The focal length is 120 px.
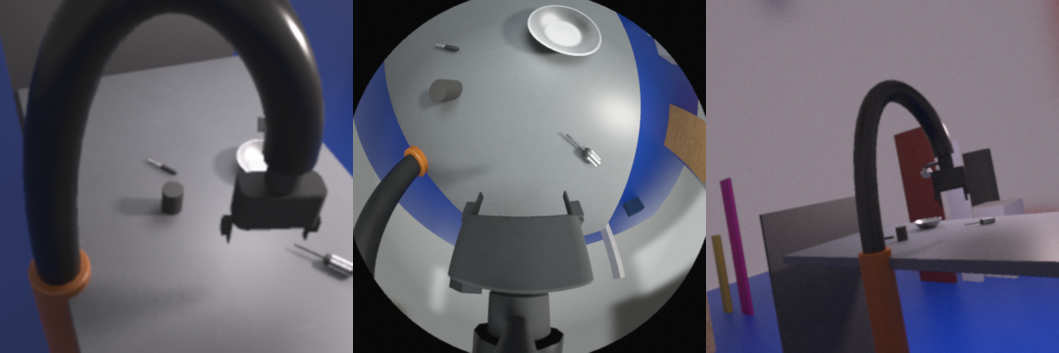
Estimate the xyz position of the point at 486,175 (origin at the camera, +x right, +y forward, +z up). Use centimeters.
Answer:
(-9.6, 24.6, 0.2)

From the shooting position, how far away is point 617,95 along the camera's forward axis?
131mm

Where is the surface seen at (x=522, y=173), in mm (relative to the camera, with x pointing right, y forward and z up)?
(-14, 245, 5)

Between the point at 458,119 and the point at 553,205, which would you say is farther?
the point at 553,205

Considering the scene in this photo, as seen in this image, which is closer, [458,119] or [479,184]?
[458,119]

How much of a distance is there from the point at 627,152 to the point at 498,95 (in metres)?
0.301

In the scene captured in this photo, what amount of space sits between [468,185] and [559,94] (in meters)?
0.277

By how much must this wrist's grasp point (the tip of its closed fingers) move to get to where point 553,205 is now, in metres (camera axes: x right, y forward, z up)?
(0.077, 0.171, -0.060)

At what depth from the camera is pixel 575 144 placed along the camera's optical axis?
202 mm

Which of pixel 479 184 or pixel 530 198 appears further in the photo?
pixel 530 198

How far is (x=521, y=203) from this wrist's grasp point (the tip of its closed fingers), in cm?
16.9

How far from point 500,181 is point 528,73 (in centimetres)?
22.1

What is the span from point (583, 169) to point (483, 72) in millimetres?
272

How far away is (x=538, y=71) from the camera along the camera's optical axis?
0.122 metres

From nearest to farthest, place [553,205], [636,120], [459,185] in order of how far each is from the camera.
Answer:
1. [636,120]
2. [459,185]
3. [553,205]

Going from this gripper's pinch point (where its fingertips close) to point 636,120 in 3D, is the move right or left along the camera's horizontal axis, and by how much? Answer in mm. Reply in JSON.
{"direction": "right", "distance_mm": 244}

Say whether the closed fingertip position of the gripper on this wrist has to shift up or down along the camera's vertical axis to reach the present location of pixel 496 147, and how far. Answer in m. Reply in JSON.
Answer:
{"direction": "up", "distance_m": 0.078}

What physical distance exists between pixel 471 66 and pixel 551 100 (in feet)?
0.479

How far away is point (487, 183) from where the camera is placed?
0.854 feet

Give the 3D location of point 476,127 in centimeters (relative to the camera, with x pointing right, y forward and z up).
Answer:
(-9.3, 17.8, 8.7)

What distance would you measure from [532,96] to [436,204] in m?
2.513

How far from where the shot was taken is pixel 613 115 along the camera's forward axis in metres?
0.157

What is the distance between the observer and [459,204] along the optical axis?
1.039 ft

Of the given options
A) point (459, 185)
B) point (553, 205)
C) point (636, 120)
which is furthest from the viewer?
point (553, 205)

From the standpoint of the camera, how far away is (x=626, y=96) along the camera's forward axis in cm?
12.8

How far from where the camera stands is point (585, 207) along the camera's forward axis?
33.1 centimetres

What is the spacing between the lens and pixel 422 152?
19.6 centimetres
